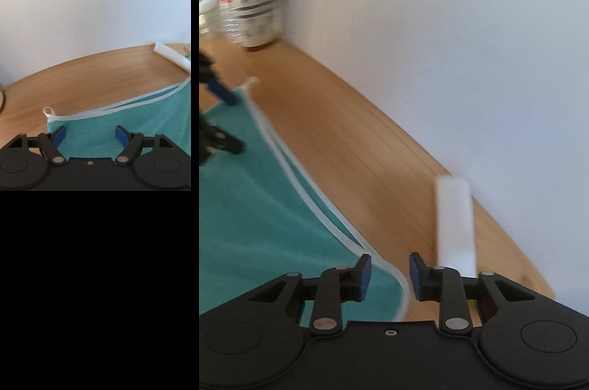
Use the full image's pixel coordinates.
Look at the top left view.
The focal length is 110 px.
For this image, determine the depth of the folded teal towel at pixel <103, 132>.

The folded teal towel at pixel <103, 132> sits about 159 mm away.

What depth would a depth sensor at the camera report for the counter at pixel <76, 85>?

The counter at pixel <76, 85> sits about 207 mm away.

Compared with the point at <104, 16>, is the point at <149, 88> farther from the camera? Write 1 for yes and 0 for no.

1

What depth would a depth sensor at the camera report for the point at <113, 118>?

It's 167 mm away.

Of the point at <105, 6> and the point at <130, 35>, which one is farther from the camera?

The point at <130, 35> is further.

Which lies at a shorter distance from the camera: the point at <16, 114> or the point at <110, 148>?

I'd say the point at <110, 148>.

